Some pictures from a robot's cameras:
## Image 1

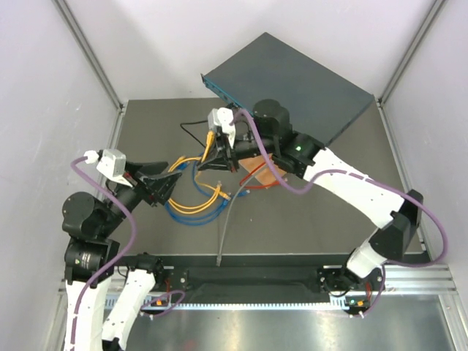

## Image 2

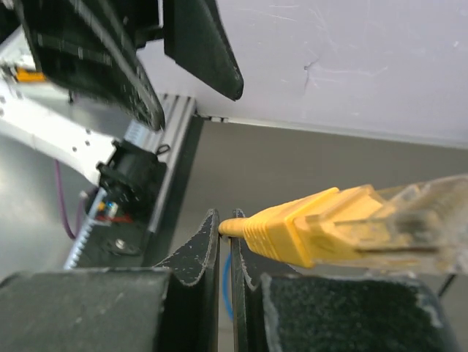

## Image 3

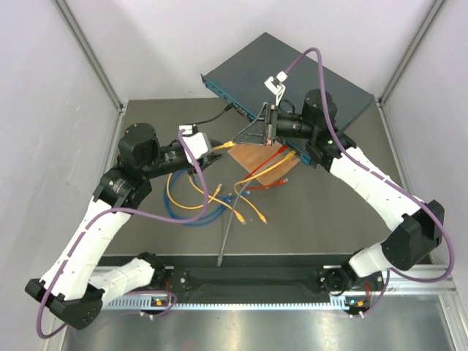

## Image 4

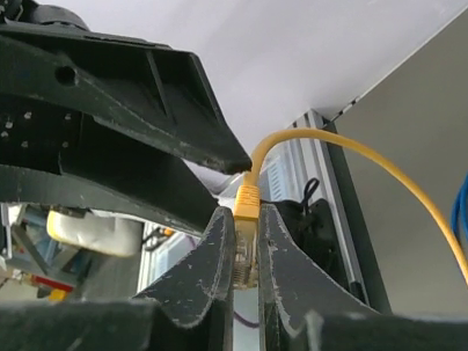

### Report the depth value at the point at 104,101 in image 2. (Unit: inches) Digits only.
6.0

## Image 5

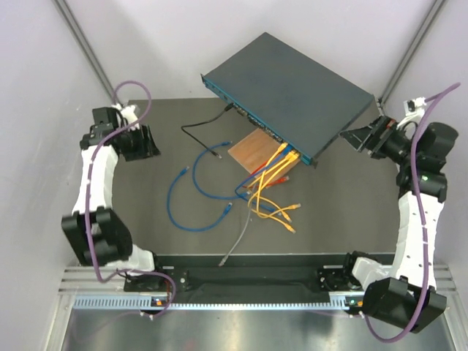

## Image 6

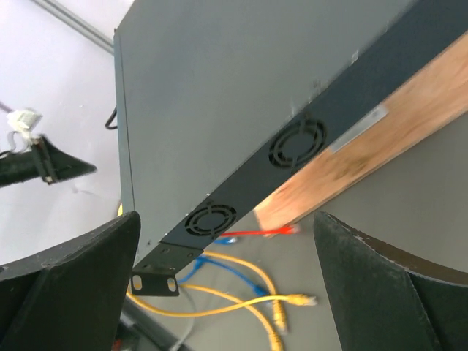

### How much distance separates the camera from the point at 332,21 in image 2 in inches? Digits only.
20.6

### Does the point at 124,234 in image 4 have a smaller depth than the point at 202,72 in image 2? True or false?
False.

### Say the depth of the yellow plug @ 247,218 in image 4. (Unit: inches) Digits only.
5.1

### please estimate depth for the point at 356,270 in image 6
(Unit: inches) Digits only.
3.9

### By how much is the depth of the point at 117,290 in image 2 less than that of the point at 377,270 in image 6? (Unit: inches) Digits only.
2.1

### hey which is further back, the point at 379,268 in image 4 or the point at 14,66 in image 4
point at 379,268 in image 4

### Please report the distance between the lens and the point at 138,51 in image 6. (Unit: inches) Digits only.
14.5

